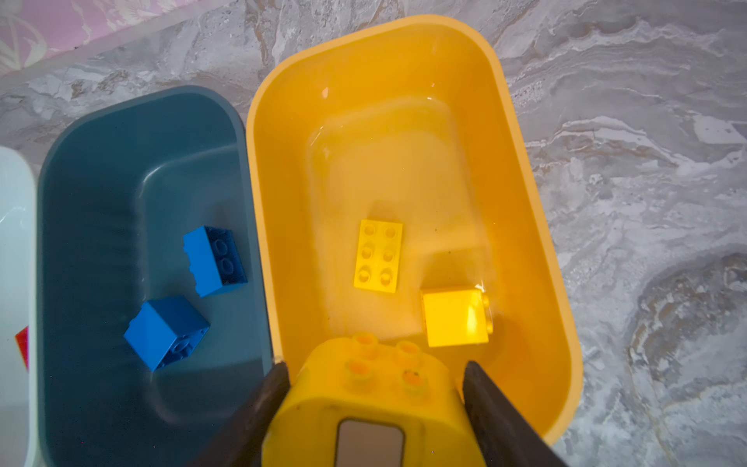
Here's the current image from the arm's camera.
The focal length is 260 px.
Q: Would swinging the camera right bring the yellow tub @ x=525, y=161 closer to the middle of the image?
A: yes
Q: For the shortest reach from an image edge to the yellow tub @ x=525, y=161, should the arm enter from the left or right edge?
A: right
